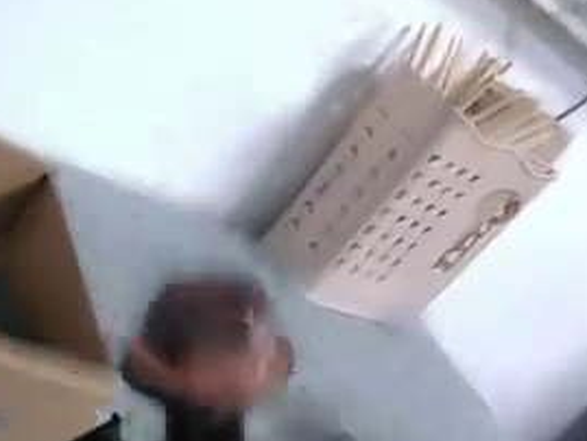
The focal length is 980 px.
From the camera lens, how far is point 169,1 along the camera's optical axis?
1.759 ft

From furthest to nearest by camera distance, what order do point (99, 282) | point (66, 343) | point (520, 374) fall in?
point (520, 374), point (99, 282), point (66, 343)

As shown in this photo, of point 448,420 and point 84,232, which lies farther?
point 448,420

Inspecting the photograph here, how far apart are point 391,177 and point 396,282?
0.098 metres

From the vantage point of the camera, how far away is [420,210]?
625mm

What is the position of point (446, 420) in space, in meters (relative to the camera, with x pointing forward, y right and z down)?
(0.656, 0.100, 0.132)

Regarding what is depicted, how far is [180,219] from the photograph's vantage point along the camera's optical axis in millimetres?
633

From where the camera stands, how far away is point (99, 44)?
21.02 inches

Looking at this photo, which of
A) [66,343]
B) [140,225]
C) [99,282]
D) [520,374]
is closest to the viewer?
[66,343]

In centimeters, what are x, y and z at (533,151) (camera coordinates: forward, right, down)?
(62.3, 14.4, -4.1)

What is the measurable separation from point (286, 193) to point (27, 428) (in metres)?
0.375

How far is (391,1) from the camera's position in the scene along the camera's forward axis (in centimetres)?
61.2

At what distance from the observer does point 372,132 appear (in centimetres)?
62.1

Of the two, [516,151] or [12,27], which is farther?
[516,151]

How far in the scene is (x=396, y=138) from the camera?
607 mm

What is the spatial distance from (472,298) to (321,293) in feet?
0.623

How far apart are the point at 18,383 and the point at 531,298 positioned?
1.968 feet

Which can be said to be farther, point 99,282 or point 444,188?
point 444,188

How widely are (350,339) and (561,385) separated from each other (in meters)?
0.392

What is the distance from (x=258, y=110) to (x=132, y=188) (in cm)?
9.3

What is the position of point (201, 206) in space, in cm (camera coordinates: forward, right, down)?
(65.2, -6.1, -1.0)

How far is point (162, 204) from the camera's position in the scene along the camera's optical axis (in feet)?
2.077

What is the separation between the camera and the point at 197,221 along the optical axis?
2.136ft
